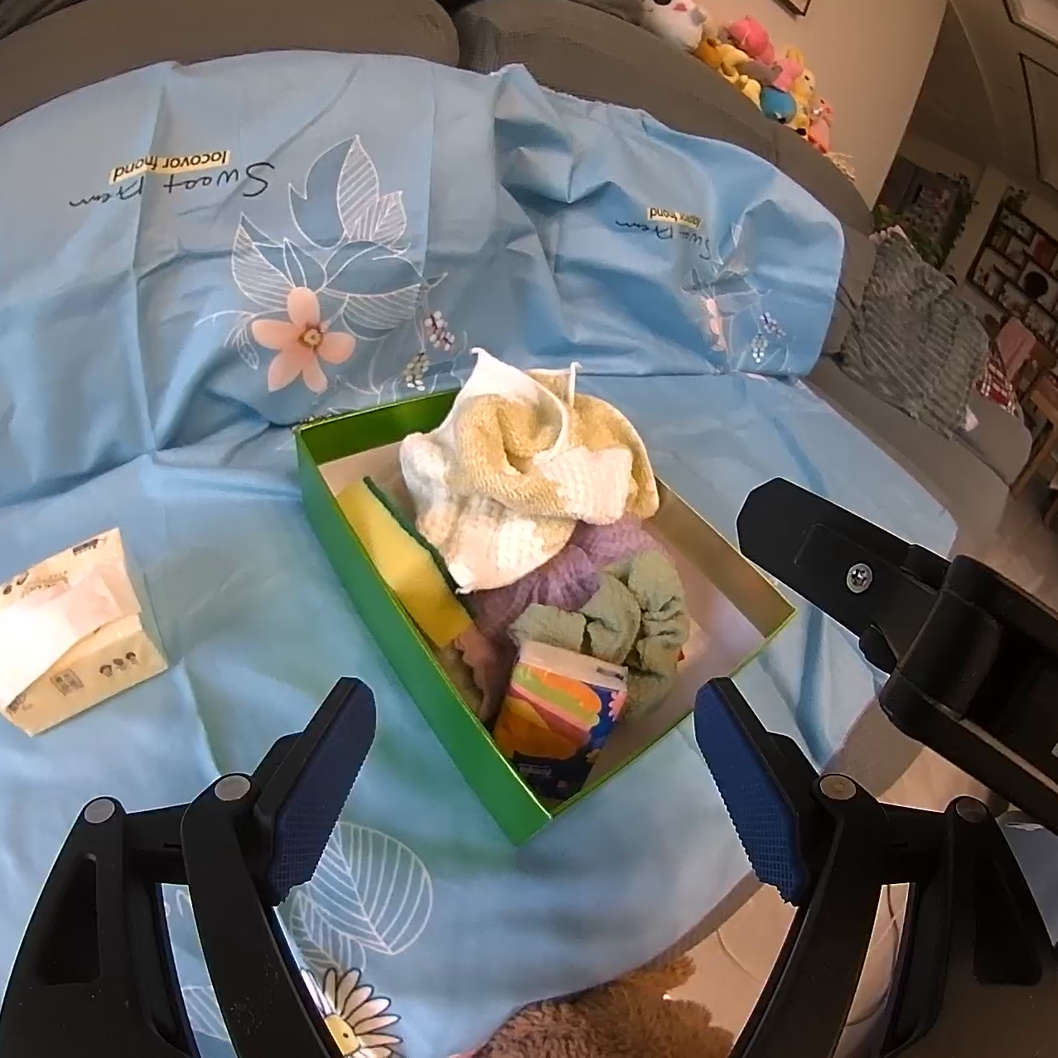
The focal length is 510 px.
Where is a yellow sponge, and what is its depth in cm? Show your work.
Location: (401, 558)
Endpoints: (382, 577), (423, 546)
Apparent span = sqrt((423 - 382)^2 + (577 - 546)^2) = 51 px
Actual span: about 2.4 cm
Distance = focal length * actual span / apparent span = 510 * 2.4 / 51 = 24.0 cm
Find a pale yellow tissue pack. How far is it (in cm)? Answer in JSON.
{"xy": [107, 652], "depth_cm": 19.5}
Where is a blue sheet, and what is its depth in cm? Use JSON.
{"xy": [138, 420], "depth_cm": 30.9}
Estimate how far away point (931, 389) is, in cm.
94.3
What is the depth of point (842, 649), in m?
0.374
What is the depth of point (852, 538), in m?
0.081
